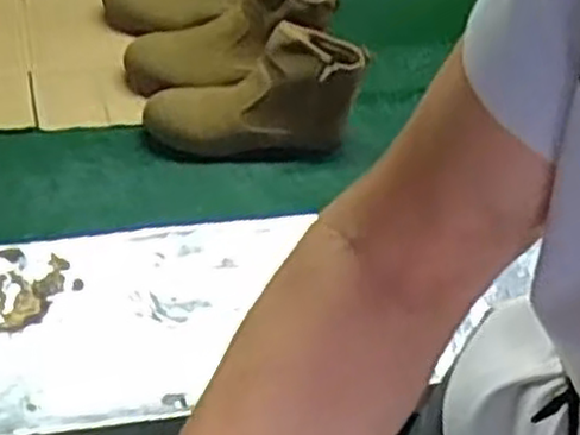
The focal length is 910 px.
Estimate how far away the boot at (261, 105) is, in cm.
116.7
